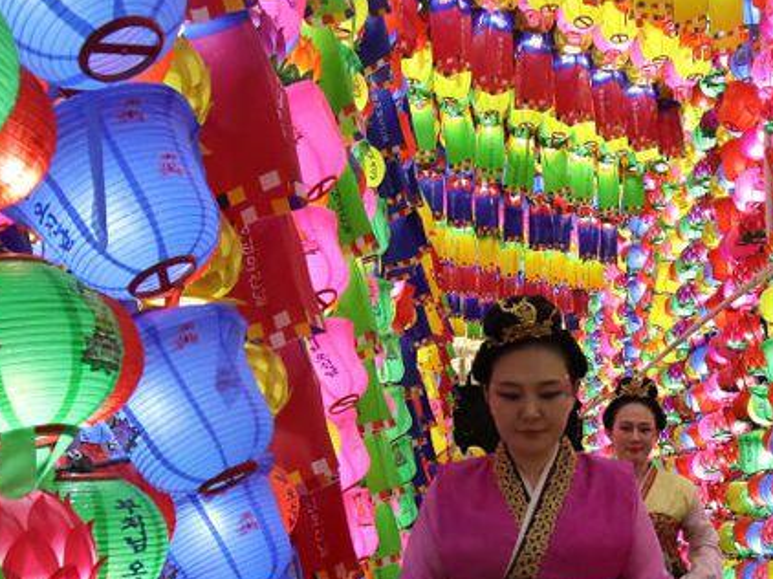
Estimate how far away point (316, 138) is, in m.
3.879
